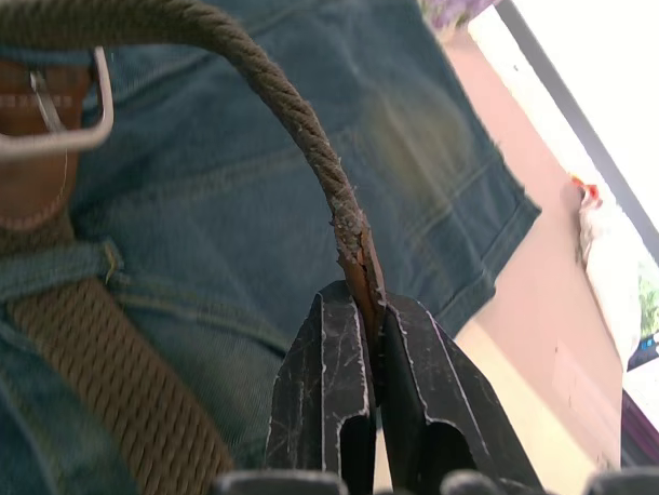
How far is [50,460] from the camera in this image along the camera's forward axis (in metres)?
0.132

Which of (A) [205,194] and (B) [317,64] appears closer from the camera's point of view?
(A) [205,194]

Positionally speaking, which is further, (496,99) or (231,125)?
(496,99)

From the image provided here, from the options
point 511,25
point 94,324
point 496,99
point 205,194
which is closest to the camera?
point 94,324

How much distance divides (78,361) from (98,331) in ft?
0.039

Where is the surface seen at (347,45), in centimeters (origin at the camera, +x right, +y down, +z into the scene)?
(1.4, -15.8, 32.9)

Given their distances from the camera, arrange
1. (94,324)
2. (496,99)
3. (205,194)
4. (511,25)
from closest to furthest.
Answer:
(94,324), (205,194), (496,99), (511,25)

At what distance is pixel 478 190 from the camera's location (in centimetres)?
38.5

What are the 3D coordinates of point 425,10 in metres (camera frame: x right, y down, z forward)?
(0.095, -0.236, 0.415)

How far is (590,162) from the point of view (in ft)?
2.257

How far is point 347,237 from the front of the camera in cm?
8.1

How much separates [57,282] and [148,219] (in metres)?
0.050

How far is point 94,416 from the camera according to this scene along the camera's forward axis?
141mm

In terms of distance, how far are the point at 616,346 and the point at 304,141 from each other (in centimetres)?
51.3

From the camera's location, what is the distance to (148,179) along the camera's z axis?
0.646ft

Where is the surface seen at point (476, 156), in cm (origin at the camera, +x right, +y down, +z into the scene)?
(14.4, -8.9, 40.7)

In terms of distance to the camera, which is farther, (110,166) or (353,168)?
(353,168)

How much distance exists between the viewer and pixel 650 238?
0.699 metres

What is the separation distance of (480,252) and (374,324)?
290 mm

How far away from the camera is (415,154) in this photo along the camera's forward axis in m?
0.343

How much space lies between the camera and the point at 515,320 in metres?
0.354

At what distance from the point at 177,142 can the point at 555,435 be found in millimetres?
350

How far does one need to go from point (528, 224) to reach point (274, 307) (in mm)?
319
